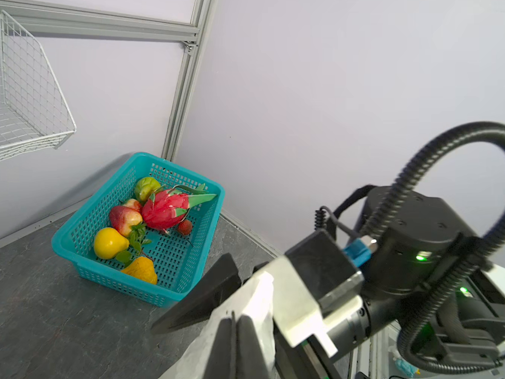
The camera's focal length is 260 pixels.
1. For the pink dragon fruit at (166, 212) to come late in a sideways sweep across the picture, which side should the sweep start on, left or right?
right
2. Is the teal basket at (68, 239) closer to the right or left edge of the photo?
left
